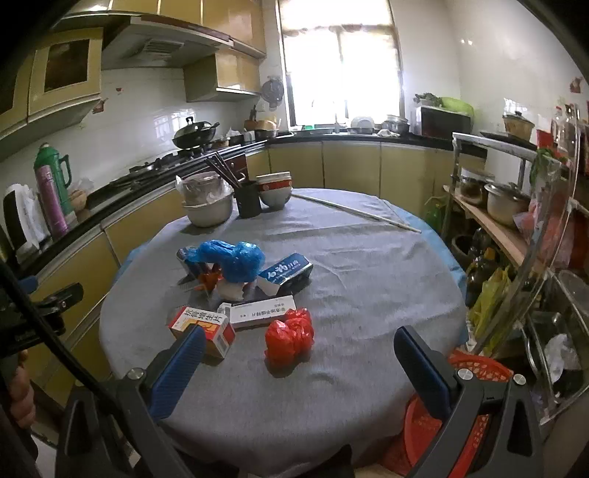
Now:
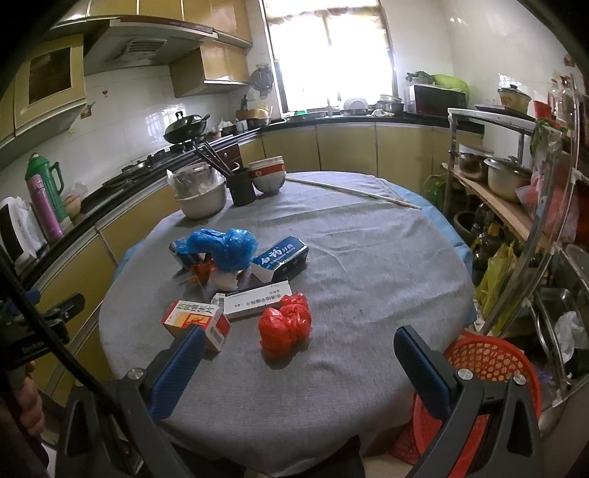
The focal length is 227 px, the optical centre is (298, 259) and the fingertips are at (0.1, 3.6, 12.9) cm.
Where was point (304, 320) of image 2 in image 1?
[307, 333]
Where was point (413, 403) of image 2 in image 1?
[405, 414]
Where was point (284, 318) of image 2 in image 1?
[290, 330]
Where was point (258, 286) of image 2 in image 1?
[263, 299]
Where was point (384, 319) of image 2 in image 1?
[381, 336]
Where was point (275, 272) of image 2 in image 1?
[281, 286]
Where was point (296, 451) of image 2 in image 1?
[293, 455]
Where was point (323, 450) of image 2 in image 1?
[318, 455]
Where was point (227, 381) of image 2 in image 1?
[230, 387]
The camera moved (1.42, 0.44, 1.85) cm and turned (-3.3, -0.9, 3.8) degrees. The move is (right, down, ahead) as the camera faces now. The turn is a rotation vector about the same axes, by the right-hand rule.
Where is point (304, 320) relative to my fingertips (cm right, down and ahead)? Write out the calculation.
Same point in image 1: (307, 333)
Lens distortion: small
Without the rotation = (307, 333) rotated by (3.3, 0.9, -3.8) degrees = (315, 318)
Parallax in x = 315 − 304 = 11 px
Pixels from centre = 315 − 298 = 17 px
Depth = (focal length × move right − pixels from centre × move ahead) / parallax = (227 × 1.42 − 17 × 1.85) / 11 = (322.34 − 31.45) / 11 = 290.89 / 11 = 26.4 cm
Right of the camera ≈ 0.7 cm
Down from the camera ≈ 7.3 cm
Offset = (right, down, depth) − fingertips = (0.7, 7.3, 26.4) − (0.1, 3.6, 12.9) = (0.6, 3.7, 13.5) cm
Between the fingers? no
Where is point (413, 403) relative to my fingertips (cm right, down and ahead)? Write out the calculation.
Same point in image 1: (405, 414)
Lens distortion: too large to triangulate
Estimated depth ≈ 21.6 cm
Right of the camera ≈ 14.6 cm
Down from the camera ≈ 18.3 cm
Offset = (right, down, depth) − fingertips = (14.6, 18.3, 21.6) − (0.1, 3.6, 12.9) = (14.5, 14.7, 8.7) cm
Between the fingers? no
